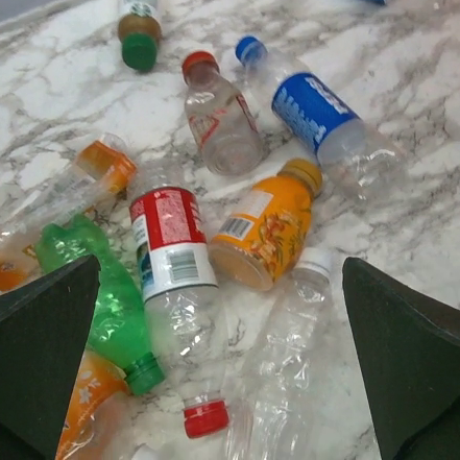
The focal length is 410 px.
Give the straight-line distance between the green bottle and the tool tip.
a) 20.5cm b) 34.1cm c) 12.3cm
a)
